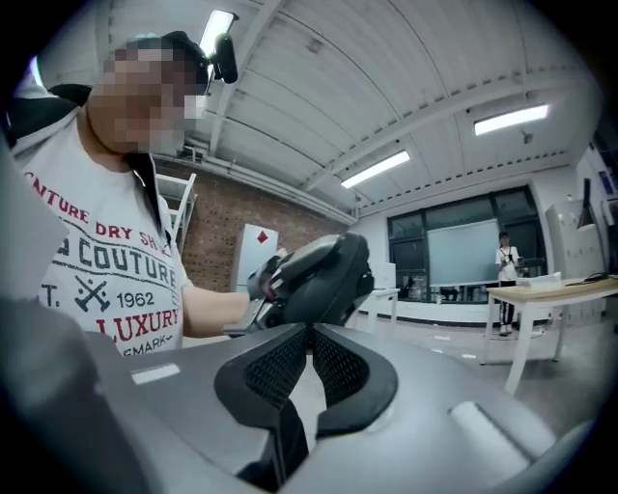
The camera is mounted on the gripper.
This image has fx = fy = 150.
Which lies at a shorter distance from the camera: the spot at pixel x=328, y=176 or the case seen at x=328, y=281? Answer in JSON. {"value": "case seen at x=328, y=281"}
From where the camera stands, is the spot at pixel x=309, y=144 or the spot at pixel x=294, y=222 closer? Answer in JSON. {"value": "spot at pixel x=309, y=144"}
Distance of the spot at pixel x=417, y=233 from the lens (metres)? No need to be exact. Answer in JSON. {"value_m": 3.1}
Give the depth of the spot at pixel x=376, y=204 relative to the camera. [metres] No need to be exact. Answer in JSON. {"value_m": 3.6}
